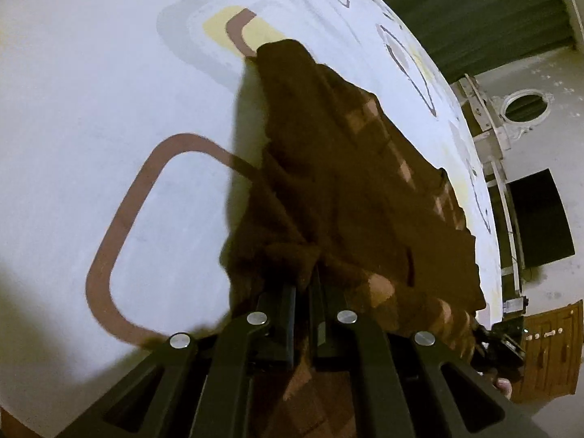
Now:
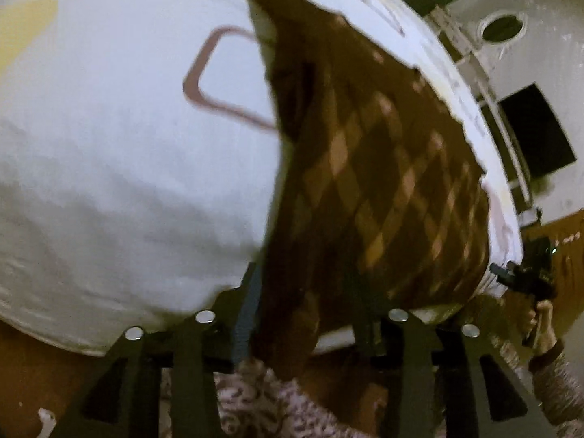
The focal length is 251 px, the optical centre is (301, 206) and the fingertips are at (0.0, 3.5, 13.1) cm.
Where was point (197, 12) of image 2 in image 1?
[161, 95]
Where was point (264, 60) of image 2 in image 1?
[230, 215]
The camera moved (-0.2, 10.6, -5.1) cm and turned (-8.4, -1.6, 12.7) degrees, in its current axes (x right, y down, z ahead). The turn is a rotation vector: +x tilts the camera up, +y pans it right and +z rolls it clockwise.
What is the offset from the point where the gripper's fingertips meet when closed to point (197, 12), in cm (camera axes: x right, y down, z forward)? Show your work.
Match in image 1: (161, 95)
Lens distortion: too large to triangulate
Depth by eye ≈ 14.7 cm
Right of the camera ≈ -8.6 cm
Down from the camera ≈ -16.1 cm
From the fingertips = (right, down, depth) - fingertips = (-8.6, -16.1, 14.7) - (0.0, 3.5, 13.1) = (-8.6, -19.6, 1.6) cm
Would closing now pinch that exact spot? no
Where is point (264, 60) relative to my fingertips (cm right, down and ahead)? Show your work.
Match in image 1: (230, 215)
Lens distortion: too large to triangulate
Depth by eye ≈ 16.9 cm
Right of the camera ≈ -2.8 cm
Down from the camera ≈ -11.4 cm
From the fingertips = (right, down, depth) - fingertips = (-2.8, -11.4, 16.9) - (0.0, 3.5, 13.1) = (-2.8, -14.9, 3.8) cm
Would closing now pinch that exact spot? no
